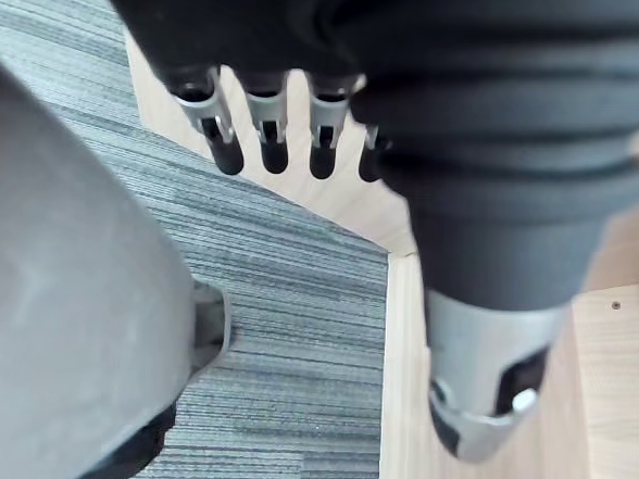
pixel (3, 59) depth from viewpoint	0.45 m
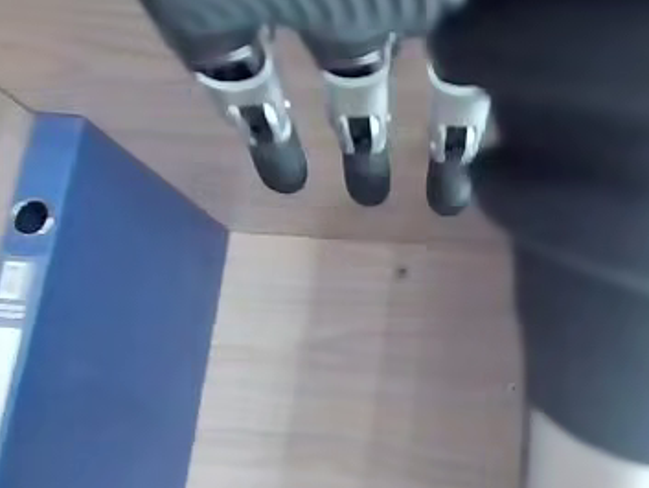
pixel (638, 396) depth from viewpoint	0.09 m
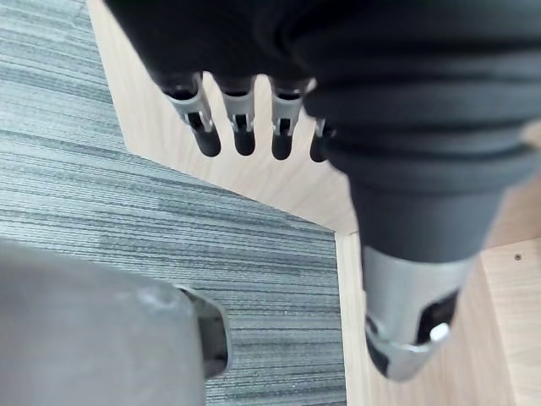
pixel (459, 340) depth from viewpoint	0.49 m
